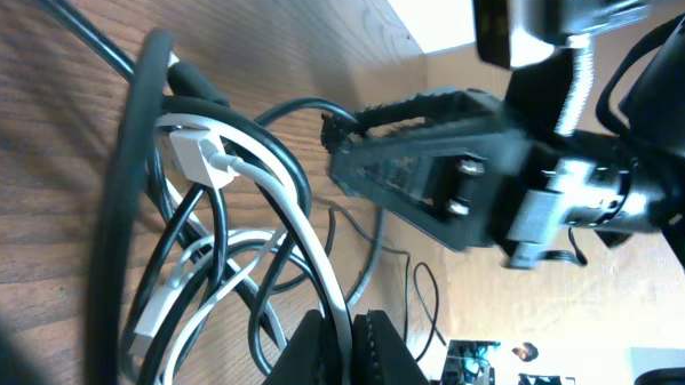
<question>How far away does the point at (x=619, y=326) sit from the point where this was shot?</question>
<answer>Around 89 centimeters.</answer>
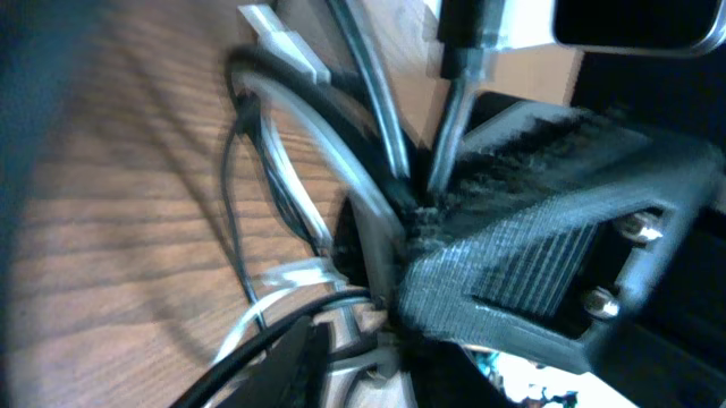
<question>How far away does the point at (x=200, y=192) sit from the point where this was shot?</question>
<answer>Around 18 centimeters.</answer>
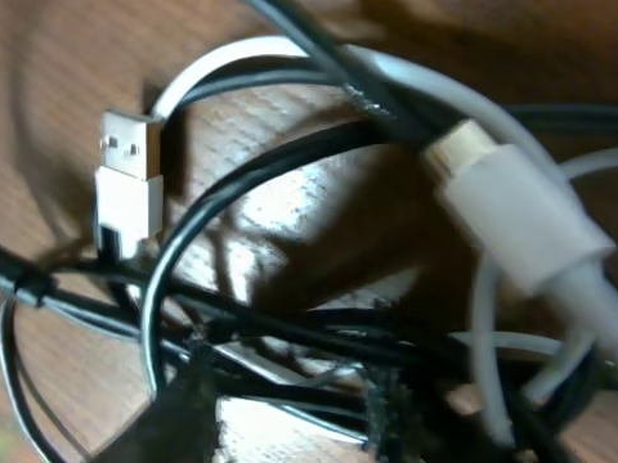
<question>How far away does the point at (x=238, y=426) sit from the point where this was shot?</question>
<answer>Around 12 centimeters.</answer>
